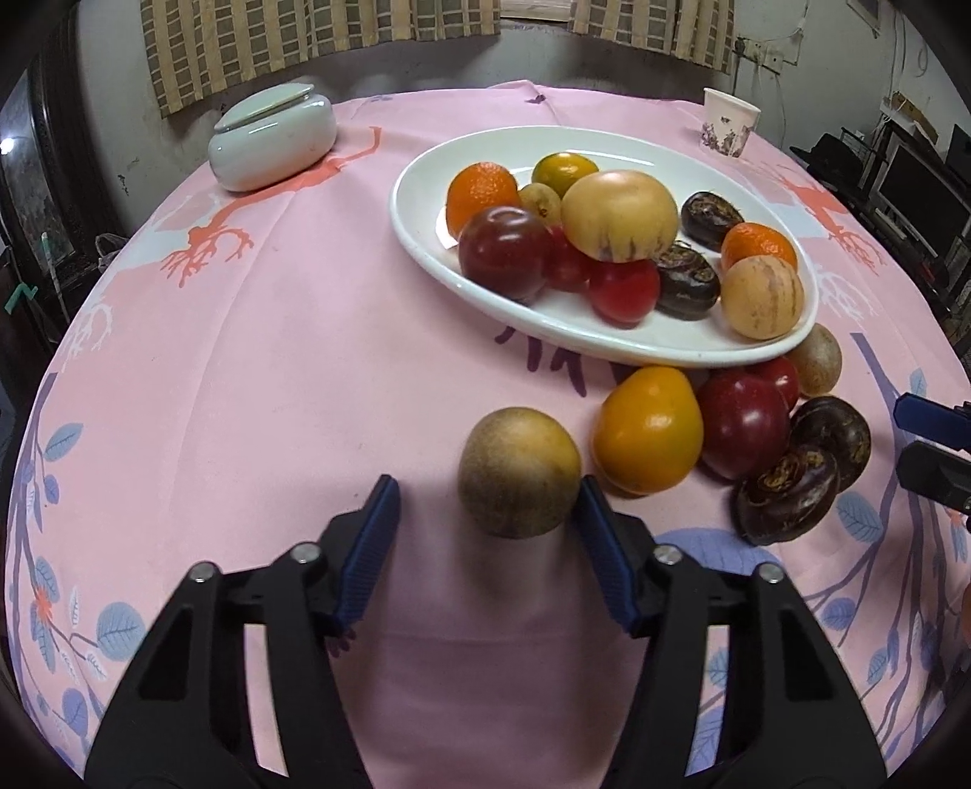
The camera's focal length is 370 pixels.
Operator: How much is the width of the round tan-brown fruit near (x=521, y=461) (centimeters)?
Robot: 3.7 centimeters
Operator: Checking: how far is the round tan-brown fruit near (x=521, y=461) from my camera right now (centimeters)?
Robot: 10.2 centimeters
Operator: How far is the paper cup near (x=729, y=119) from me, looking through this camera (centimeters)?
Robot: 26.7 centimeters
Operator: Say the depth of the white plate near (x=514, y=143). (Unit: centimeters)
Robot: 24.4 centimeters
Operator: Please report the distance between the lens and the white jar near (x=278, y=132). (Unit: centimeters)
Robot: 23.5 centimeters
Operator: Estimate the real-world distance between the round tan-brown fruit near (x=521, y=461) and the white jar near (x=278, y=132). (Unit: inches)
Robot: 13.3 inches
